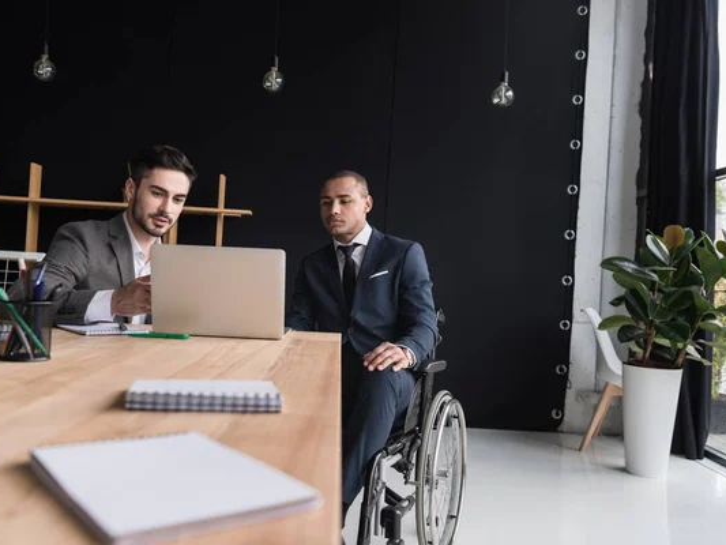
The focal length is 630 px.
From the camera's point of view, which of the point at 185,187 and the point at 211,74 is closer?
the point at 185,187

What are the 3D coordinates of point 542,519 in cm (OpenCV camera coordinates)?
(77, 106, 271)

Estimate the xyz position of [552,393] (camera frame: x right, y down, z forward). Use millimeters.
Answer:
(1307, 833, 4369)

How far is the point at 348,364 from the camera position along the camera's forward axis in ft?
7.74

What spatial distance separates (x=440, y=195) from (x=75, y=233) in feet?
8.99

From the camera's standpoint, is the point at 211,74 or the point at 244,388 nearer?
the point at 244,388

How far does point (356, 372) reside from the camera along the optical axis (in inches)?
91.1

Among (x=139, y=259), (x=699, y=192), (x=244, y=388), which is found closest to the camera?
(x=244, y=388)

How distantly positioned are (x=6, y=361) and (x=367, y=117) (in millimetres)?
3578

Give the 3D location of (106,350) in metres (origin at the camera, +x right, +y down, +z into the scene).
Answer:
(-0.52, 0.16, 1.27)

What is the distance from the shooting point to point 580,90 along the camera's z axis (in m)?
4.43

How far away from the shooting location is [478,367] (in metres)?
4.35

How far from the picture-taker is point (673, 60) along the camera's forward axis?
4.08m

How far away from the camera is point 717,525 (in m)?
2.73

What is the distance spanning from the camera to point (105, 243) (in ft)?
7.23

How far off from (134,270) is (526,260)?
290cm

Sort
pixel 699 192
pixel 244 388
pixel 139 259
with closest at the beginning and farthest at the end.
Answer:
pixel 244 388, pixel 139 259, pixel 699 192

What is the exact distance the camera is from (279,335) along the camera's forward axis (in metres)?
1.65

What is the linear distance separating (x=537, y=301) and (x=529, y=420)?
0.82 meters

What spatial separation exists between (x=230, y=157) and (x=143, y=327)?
2628mm

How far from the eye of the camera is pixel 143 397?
2.48 ft

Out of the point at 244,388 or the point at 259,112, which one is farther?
the point at 259,112

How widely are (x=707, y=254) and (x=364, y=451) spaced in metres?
2.26
